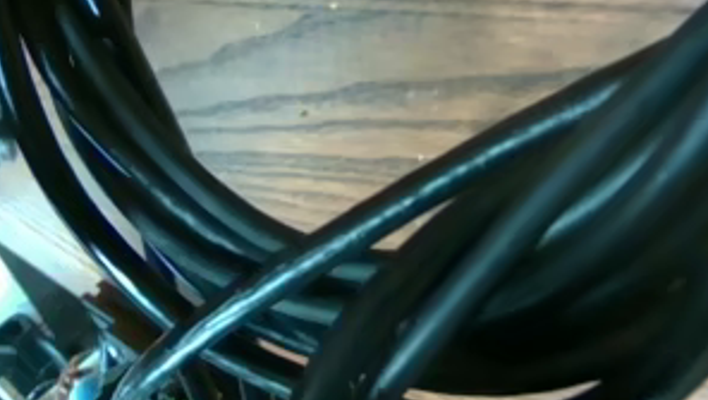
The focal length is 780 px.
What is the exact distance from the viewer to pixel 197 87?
252 mm

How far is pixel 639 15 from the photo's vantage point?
130 mm

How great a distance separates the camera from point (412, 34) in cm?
16.9

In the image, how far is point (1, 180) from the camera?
1.806 ft

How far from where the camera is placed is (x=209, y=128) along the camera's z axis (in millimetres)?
261

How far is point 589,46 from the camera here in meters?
0.141

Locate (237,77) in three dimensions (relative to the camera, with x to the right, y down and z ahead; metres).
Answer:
(-0.035, -0.036, 0.229)

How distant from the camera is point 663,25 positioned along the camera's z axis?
129mm

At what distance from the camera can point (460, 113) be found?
6.81 inches

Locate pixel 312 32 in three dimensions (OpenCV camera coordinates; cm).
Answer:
(-1.1, -4.1, 19.2)

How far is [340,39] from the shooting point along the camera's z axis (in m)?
0.186
